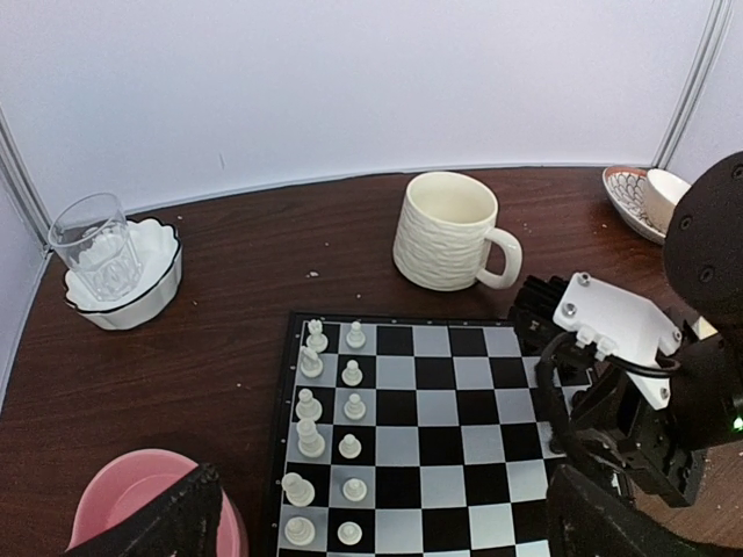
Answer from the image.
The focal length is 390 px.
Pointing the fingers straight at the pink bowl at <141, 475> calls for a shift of 0.182 meters left and 0.135 meters down.
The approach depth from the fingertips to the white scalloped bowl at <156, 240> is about 0.306 meters.
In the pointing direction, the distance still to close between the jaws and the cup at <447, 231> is 0.268 meters.
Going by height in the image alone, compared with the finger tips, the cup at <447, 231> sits higher.
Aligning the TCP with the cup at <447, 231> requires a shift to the right.
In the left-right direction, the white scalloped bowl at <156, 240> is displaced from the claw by 0.255 meters left.
